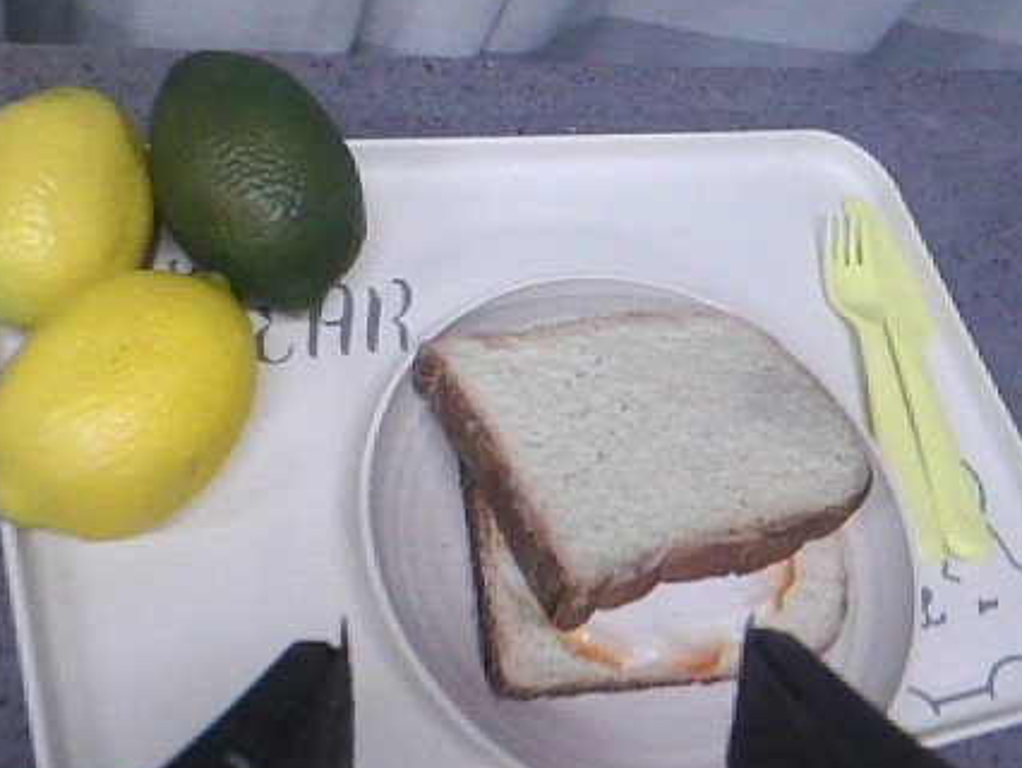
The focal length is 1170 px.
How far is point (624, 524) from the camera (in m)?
0.35
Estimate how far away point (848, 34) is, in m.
0.59
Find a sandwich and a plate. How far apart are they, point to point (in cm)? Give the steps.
Sandwich: pixel (668, 476), depth: about 36.7 cm
Plate: pixel (641, 754), depth: about 38.0 cm
Difference in the image plane: about 9.1 cm
Depth difference = 38.0 - 36.7 = 1.3 cm
Straight-line distance = sqrt(difference in the image plane^2 + depth difference^2) = sqrt(9.1^2 + 1.3^2) = 9.2 cm
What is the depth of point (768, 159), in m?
0.52
